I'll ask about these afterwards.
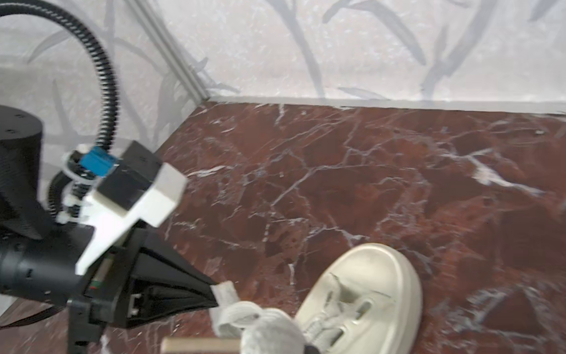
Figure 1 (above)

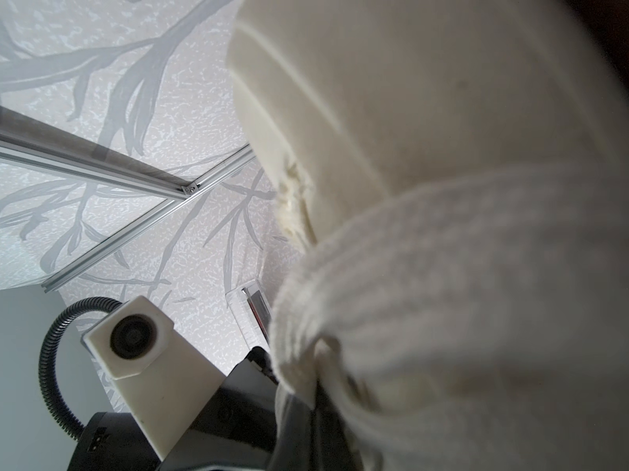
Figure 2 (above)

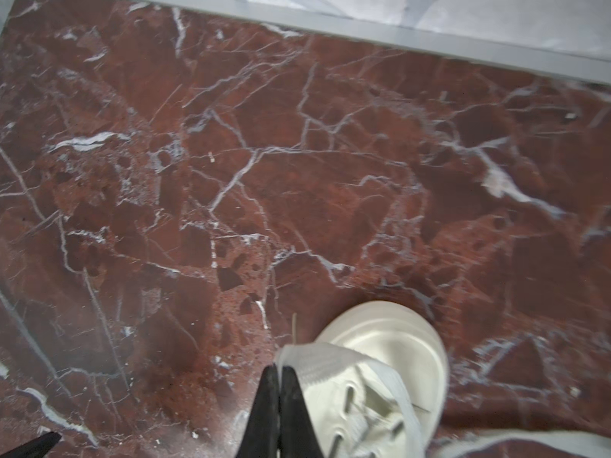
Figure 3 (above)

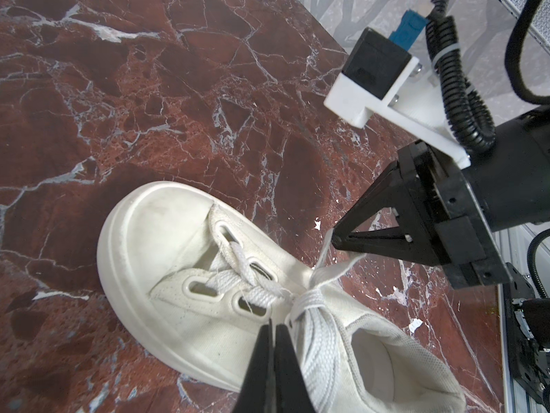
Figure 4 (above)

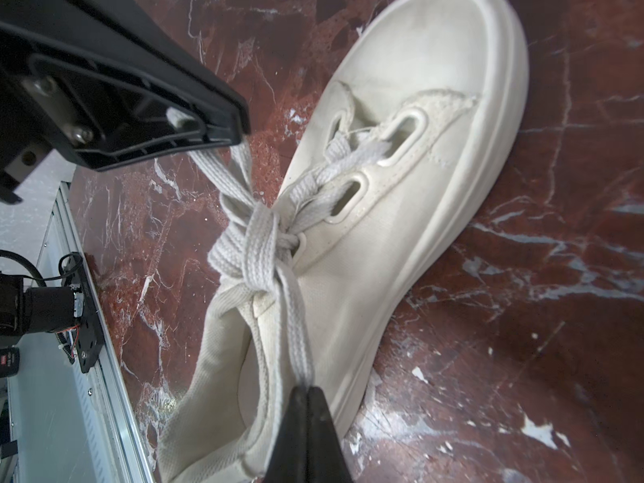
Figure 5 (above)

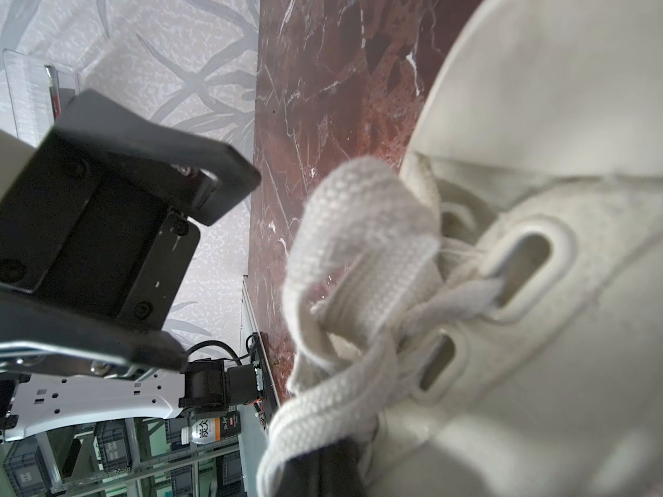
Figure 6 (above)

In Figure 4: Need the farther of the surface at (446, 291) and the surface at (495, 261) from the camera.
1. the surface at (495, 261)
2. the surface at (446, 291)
2

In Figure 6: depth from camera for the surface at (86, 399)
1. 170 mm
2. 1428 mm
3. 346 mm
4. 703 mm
3

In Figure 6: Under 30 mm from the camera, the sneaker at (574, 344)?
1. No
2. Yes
1

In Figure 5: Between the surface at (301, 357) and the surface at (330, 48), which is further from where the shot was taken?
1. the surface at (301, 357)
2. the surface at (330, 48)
2

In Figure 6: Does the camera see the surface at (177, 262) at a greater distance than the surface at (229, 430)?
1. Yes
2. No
2

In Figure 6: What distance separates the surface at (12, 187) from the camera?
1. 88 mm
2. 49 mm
1

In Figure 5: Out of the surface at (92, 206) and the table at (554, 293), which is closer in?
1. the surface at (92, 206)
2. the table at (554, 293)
2

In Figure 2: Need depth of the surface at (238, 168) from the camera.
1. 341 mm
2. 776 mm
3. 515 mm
2

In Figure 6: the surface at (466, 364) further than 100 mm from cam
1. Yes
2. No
2

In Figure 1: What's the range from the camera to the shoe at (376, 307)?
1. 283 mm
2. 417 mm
1

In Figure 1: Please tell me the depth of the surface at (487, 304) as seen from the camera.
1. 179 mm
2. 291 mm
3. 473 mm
2

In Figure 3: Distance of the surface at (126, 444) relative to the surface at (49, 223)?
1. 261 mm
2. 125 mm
1

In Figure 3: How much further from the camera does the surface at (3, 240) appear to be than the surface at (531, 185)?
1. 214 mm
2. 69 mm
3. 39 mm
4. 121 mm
3

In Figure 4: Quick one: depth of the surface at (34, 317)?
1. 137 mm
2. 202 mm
1

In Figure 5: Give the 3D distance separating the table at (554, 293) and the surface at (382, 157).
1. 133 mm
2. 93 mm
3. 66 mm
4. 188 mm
2

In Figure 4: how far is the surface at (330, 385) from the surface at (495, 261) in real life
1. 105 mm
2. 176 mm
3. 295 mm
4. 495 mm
1

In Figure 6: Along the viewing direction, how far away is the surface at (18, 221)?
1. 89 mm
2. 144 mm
1

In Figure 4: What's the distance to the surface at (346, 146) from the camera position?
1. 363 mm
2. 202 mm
1

